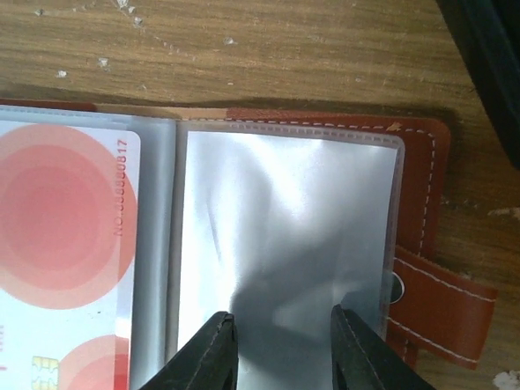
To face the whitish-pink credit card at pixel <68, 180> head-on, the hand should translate 0.06m to the left and 0.04m up.
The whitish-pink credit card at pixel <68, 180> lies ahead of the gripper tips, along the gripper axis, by 0.02m.
